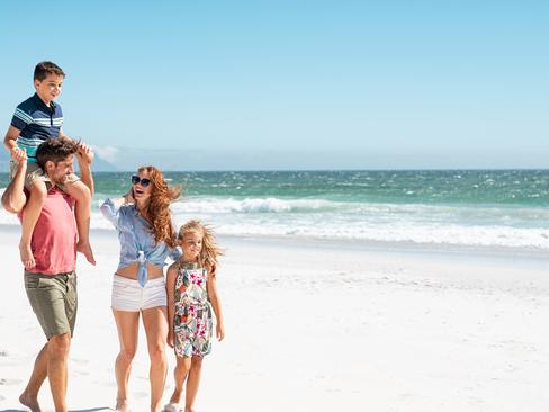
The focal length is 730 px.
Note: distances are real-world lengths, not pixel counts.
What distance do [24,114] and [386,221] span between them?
19962mm

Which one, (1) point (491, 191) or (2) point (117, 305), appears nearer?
(2) point (117, 305)

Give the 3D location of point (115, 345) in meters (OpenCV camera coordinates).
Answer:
(-1.29, 1.12, 5.86)

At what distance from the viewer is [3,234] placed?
1705cm

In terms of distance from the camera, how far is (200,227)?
4019 mm

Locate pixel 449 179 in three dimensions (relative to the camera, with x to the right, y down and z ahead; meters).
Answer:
(16.45, -2.49, 69.25)

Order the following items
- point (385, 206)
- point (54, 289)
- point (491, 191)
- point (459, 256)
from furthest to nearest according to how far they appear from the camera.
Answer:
point (491, 191) > point (385, 206) > point (459, 256) > point (54, 289)

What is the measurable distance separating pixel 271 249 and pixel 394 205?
751 inches

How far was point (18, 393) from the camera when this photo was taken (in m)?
4.49

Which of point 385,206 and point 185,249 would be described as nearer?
point 185,249

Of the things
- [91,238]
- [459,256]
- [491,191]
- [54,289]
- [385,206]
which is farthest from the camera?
[491,191]

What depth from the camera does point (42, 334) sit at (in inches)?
241

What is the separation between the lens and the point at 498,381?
16.9ft

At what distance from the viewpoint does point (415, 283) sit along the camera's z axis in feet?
32.1

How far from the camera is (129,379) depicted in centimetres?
483

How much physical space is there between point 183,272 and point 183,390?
36.7 inches

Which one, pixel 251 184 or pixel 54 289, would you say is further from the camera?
pixel 251 184

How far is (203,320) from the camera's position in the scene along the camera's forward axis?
401 cm

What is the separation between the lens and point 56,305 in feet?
11.8

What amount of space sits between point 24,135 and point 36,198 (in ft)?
1.83

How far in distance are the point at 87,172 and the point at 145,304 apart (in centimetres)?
78

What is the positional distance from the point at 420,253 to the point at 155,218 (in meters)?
10.3

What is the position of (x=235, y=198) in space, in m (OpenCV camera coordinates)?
(-2.10, -0.40, 39.39)
